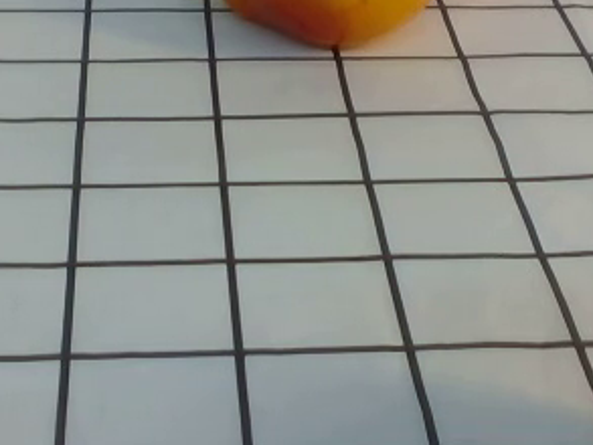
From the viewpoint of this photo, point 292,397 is 339 mm away.
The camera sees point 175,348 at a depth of 352 mm.
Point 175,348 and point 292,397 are 38 mm apart.
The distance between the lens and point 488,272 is 386 mm.
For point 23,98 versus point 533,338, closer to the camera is point 533,338.
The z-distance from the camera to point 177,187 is 412 mm.
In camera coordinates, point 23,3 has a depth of 504 mm.
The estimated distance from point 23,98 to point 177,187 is 78 mm.
